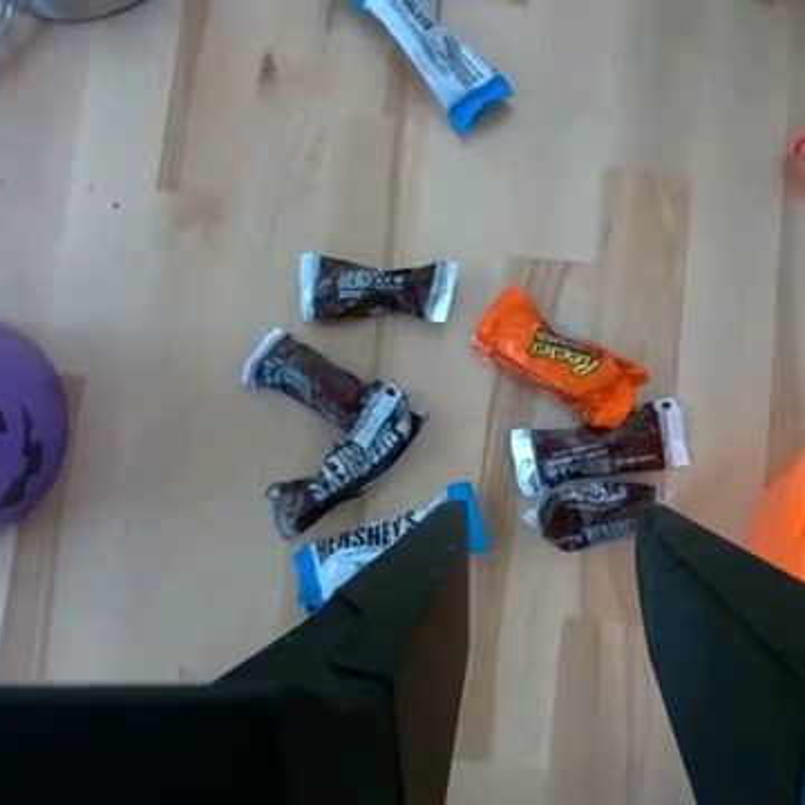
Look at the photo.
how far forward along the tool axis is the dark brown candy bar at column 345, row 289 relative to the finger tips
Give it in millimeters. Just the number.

235

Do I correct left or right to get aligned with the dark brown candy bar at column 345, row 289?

left

